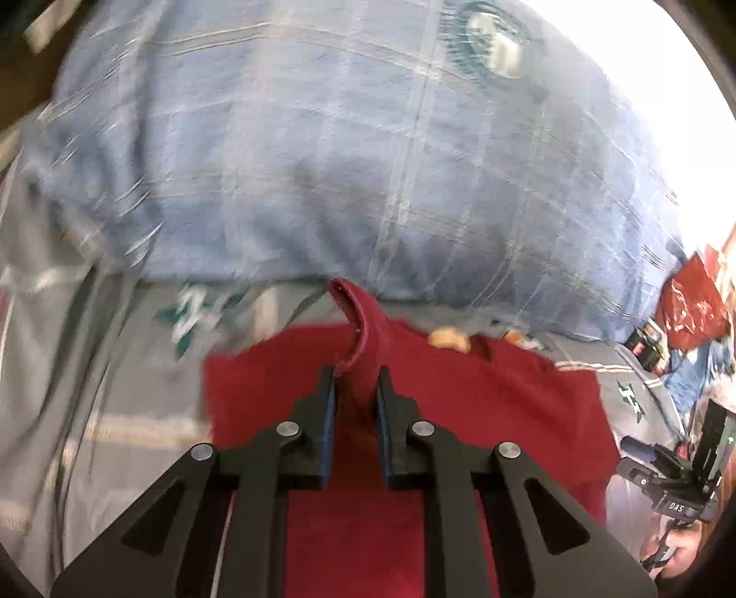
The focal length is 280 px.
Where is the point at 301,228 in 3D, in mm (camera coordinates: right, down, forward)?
(-49, -65, 254)

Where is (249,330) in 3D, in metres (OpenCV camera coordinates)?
(-0.090, 0.026, 0.230)

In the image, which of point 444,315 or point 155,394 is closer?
point 155,394

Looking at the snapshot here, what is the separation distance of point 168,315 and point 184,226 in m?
0.090

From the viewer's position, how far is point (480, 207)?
10.58 inches

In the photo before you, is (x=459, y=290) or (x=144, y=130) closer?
(x=144, y=130)

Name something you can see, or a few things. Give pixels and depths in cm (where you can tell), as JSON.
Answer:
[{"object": "grey bedsheet", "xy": [115, 391]}, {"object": "tan label", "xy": [449, 340], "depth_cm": 27.4}, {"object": "red garment", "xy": [483, 405]}, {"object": "red bag", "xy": [690, 298]}]

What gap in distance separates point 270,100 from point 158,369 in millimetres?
249

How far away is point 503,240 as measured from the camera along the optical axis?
28.8 centimetres

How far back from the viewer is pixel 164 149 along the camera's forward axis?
0.198 m

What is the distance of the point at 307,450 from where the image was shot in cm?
7.0

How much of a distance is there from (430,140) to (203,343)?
10.73 inches

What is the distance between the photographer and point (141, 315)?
221mm

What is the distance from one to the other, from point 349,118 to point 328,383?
0.738 ft

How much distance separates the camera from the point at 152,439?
0.148 metres

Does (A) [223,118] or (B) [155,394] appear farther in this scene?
(A) [223,118]

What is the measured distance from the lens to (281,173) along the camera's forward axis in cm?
22.5

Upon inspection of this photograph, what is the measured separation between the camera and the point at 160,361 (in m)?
0.195
